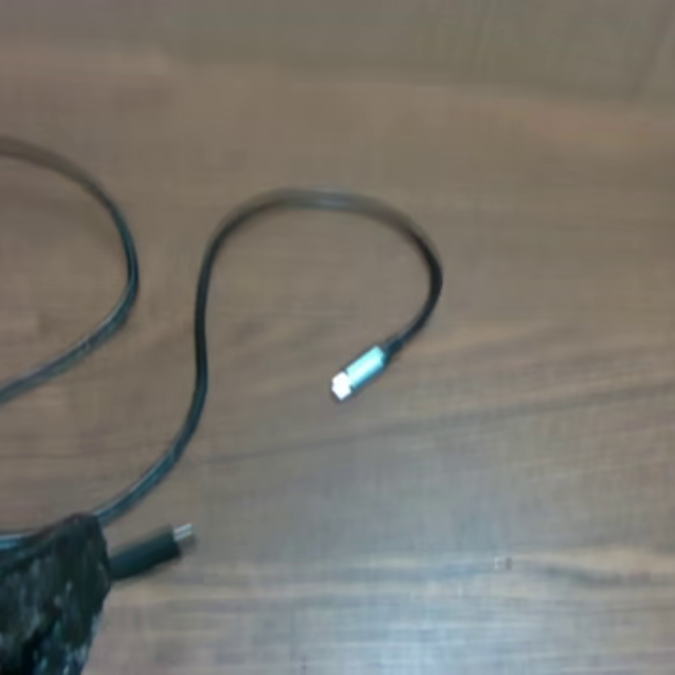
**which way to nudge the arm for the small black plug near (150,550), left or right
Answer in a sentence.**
Horizontally, the small black plug near (150,550) is offset from the gripper to the left.

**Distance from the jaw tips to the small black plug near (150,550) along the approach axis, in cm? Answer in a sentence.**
The approach depth from the fingertips to the small black plug near (150,550) is about 9.3 centimeters.

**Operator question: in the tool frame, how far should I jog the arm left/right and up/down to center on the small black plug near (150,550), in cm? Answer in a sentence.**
To center the small black plug near (150,550) on the tool axis, the gripper moves 9.5 centimeters to the left and 9.4 centimeters down.

